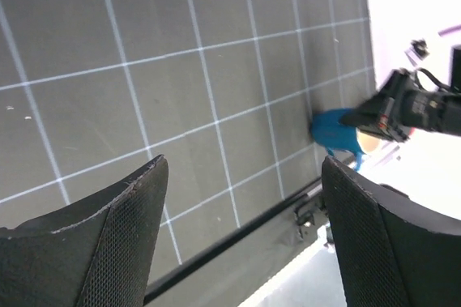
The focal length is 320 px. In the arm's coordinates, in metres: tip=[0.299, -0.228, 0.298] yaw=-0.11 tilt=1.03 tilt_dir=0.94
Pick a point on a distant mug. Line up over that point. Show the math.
Distant mug: at (335, 133)
Where the gripper would land: (90, 130)
Gap right in the image ~ 0.368 m
Gap up in the image ~ -0.017 m
Image right, in the arm's axes = (cos(yaw), sin(yaw)) = (cos(-0.11), sin(-0.11)) = (0.994, -0.110)
Image up, in the arm's axes = (-sin(yaw), cos(yaw)) = (0.110, 0.994)
Move = gap right * image right + gap up * image up = 0.368 * (0.994, -0.110) + (-0.017) * (0.110, 0.994) = (0.364, -0.057) m
Goal = tip + move = (0.299, -0.228) + (0.364, -0.057) = (0.663, -0.285) m
Length of the move = sqrt(0.364**2 + (-0.057)**2) = 0.368 m
Lined up before moving (within 0.02 m)? 0.368 >= 0.02, so no
